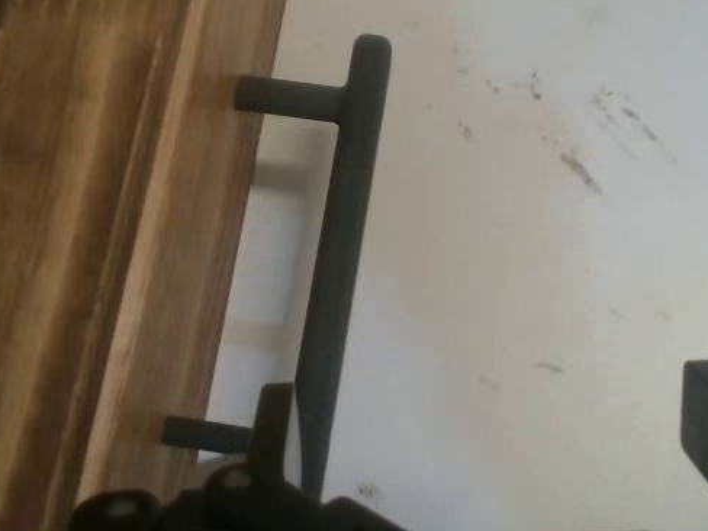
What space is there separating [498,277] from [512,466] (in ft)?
0.251

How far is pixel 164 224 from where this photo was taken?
0.262 m

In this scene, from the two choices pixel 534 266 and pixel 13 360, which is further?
pixel 534 266

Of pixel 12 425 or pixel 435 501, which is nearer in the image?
pixel 12 425

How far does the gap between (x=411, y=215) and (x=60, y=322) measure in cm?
18.0

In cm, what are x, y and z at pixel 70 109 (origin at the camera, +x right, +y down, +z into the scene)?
(-8.1, -4.5, 25.0)

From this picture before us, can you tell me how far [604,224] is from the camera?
373 mm

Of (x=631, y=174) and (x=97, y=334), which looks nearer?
(x=97, y=334)

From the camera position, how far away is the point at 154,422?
0.924ft

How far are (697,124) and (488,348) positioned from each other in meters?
0.133

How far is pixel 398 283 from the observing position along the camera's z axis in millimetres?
371

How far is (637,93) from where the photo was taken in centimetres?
38.7

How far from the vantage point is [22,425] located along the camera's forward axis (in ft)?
0.756

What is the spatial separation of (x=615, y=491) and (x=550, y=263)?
9.3cm

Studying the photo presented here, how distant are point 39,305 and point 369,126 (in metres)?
0.135

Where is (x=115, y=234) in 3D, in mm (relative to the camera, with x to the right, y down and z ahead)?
(-67, -9, 246)

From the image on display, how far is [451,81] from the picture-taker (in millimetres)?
394

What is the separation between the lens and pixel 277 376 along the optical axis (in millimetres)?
364

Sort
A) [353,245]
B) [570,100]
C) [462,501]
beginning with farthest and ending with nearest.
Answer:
1. [570,100]
2. [462,501]
3. [353,245]

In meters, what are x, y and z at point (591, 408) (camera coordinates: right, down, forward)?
(0.094, 0.057, 0.353)

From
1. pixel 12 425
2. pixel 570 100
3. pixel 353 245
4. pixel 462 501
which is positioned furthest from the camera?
pixel 570 100

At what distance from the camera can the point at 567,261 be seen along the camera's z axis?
36.9 cm

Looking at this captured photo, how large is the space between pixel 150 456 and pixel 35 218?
0.284 ft
